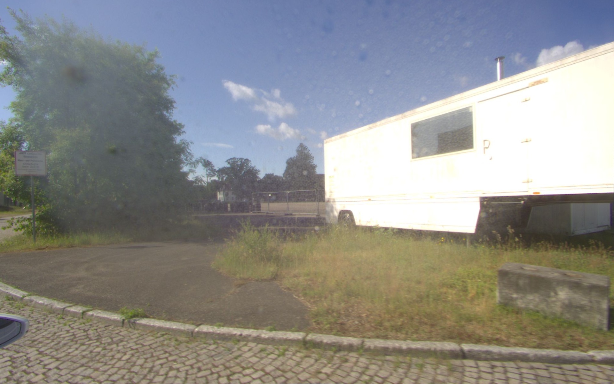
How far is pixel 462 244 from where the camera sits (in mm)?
8009

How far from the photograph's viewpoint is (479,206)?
287 inches

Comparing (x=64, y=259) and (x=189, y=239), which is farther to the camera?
(x=189, y=239)

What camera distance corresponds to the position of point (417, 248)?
24.1 ft

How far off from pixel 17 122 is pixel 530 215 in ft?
59.9

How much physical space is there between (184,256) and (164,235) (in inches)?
171

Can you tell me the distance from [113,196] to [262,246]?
7.94m

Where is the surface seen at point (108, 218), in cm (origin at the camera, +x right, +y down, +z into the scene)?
(-756, 75, 1193)

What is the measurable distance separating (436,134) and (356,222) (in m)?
3.86

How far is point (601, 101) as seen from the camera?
542 cm

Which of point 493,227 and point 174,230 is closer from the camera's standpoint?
point 493,227

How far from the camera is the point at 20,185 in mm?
11373

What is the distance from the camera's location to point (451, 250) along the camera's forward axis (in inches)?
274

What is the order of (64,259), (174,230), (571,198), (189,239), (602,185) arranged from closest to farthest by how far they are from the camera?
(602,185)
(571,198)
(64,259)
(189,239)
(174,230)

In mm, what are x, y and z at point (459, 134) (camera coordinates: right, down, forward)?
(4941, -1962, 10199)

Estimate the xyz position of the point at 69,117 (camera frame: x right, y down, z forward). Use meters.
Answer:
(-9.22, -2.97, 12.15)

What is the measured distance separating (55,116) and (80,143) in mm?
5112

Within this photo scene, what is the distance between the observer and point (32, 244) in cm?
962

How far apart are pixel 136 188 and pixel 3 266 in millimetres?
5765

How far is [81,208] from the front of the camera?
41.2 ft

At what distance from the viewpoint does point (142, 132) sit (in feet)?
45.0

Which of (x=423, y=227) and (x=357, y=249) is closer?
(x=357, y=249)

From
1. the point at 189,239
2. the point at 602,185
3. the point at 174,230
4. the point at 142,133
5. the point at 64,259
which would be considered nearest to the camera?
the point at 602,185
